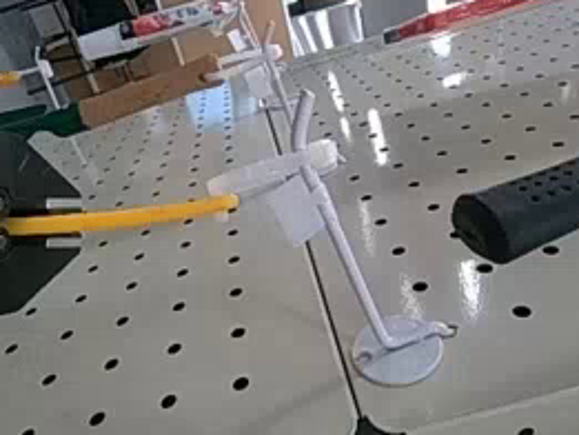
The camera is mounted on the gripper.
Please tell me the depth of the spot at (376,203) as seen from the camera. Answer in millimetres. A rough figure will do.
The photo places the spot at (376,203) at a depth of 278 mm.
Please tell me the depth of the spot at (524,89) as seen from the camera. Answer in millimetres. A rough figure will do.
The photo places the spot at (524,89) at a depth of 369 mm.
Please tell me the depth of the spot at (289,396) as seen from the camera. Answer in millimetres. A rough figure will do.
The photo places the spot at (289,396) at a depth of 175 mm.
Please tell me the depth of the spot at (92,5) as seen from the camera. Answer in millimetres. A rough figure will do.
The photo places the spot at (92,5) at a depth of 2778 mm.
